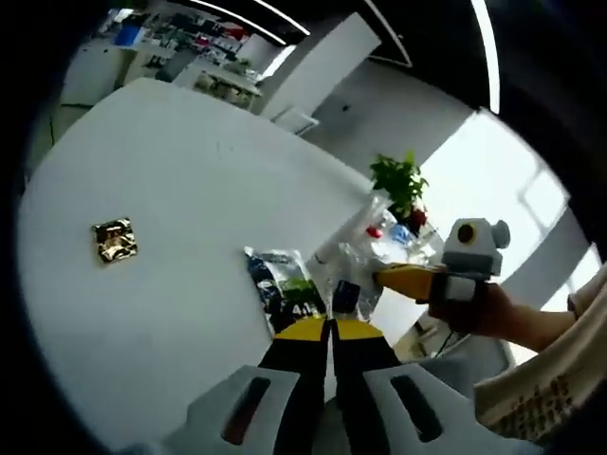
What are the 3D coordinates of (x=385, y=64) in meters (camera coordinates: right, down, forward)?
(1.077, -2.892, 2.428)

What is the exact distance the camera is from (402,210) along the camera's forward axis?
1089 mm

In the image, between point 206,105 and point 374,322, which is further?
point 206,105

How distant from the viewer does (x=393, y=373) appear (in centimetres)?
5.4

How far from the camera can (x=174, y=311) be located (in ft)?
0.526

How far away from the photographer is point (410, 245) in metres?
1.042

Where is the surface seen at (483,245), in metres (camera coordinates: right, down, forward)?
(0.180, 0.014, 0.172)

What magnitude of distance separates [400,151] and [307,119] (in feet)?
5.448

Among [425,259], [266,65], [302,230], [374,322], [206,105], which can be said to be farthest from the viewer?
[266,65]

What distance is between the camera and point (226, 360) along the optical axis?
16.5cm

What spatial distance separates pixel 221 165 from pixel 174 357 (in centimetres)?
40.4

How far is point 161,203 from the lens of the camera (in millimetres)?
230

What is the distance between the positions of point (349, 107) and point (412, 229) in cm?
243.5

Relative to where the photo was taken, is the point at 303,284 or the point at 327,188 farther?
the point at 327,188

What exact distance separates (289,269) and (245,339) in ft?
0.497

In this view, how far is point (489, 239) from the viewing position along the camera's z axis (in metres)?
0.168

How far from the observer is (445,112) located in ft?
6.521

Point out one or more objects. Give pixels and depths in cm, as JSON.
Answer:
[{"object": "round white table", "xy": [172, 238], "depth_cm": 21.4}, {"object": "thin silver pouch", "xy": [292, 282], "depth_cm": 31.4}]
